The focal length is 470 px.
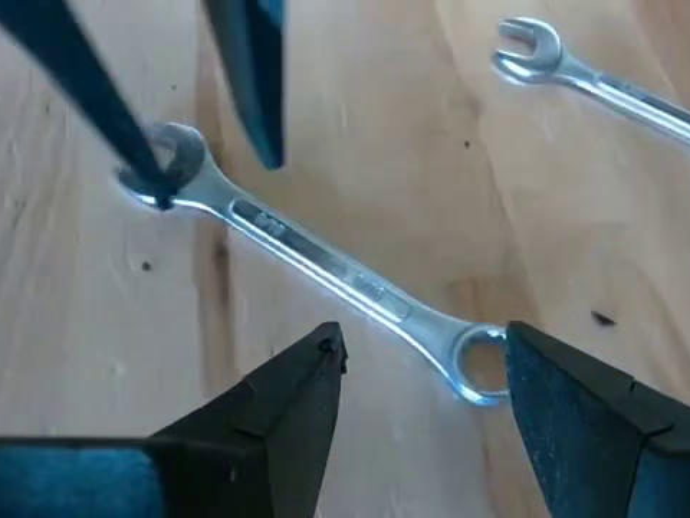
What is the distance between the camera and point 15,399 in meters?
0.13

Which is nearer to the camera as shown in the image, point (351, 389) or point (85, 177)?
point (351, 389)

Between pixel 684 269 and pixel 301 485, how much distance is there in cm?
14.3

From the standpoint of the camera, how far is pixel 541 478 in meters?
0.08

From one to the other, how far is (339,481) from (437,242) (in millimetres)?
75

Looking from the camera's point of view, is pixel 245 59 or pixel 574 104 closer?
pixel 245 59

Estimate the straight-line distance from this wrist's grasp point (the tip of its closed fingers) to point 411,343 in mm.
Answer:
27

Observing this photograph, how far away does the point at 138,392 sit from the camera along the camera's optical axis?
5.10 inches

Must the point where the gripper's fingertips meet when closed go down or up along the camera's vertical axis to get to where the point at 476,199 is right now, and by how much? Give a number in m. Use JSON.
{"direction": "up", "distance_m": 0.040}

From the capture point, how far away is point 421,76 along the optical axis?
0.17 m

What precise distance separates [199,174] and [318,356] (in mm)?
93

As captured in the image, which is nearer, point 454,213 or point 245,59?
point 245,59

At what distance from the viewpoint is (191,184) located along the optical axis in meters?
0.15

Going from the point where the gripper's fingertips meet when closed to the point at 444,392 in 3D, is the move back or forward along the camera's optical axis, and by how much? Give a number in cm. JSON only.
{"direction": "forward", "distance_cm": 2.2}

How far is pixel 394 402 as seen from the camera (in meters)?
0.13

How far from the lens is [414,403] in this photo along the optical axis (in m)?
0.13

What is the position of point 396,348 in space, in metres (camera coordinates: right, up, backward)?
(0.015, -0.026, -0.134)

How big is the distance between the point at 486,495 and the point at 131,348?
10.4 centimetres

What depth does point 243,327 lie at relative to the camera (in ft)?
0.45

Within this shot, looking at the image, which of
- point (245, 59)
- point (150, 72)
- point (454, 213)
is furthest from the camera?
point (150, 72)

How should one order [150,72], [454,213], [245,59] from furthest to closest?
[150,72] > [454,213] > [245,59]

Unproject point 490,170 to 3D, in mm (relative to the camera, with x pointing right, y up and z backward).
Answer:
(51, 31, -158)

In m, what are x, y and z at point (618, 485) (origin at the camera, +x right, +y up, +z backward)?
(0.038, -0.031, -0.060)

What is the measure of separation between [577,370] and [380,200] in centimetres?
9.1

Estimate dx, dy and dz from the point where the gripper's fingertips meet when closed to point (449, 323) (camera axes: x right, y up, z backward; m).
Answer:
(0.011, 0.001, -0.029)

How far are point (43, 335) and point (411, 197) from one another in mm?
115

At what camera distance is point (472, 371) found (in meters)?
0.13
